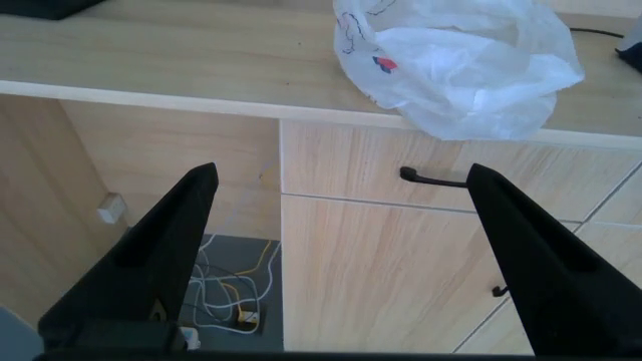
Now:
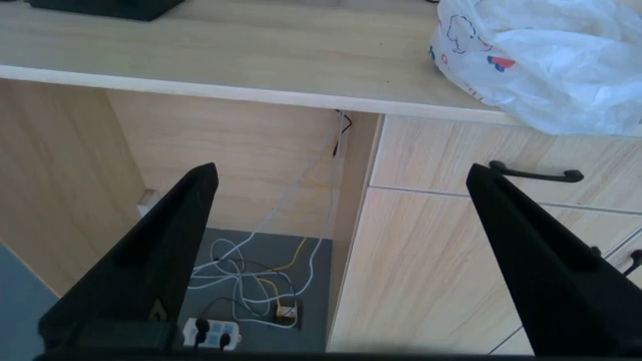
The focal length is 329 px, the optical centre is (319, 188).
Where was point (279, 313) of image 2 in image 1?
[240, 318]
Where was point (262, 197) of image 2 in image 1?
[224, 200]
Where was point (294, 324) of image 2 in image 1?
[255, 329]
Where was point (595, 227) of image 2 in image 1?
hidden
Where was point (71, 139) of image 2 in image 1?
[13, 143]
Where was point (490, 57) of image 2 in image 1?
[375, 58]
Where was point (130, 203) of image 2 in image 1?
[90, 207]
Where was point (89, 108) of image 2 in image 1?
[33, 111]
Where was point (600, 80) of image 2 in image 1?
[481, 83]
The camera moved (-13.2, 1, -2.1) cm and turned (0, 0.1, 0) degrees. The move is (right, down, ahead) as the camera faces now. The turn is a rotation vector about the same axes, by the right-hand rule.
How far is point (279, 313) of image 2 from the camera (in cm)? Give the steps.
Same point in image 1: (240, 318)
Lens distortion: small
With the camera's turn undone = (240, 318) rotated by (0, -0.1, 0) degrees = (239, 318)
Parallax in x = 239 - 279 = -40 px
Pixels from centre = 239 - 319 = -80 px
Depth = (focal length * move right - pixels from centre * move ahead) / parallax = (329 * (-13.2) - (-80) * (-2.1)) / (-40) = (-4342.8 - 168) / (-40) = -4510.8 / (-40) = 112.8 cm
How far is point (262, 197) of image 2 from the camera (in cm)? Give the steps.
Same point in image 1: (224, 200)
Lens distortion: small
With the camera's turn undone = (224, 200) rotated by (0, -0.1, 0) degrees = (223, 200)
Parallax in x = 223 - 262 = -39 px
Pixels from centre = 223 - 319 = -96 px
Depth = (focal length * move right - pixels from centre * move ahead) / parallax = (329 * (-13.2) - (-96) * (-2.1)) / (-39) = (-4342.8 - 201.6) / (-39) = -4544.4 / (-39) = 116.5 cm
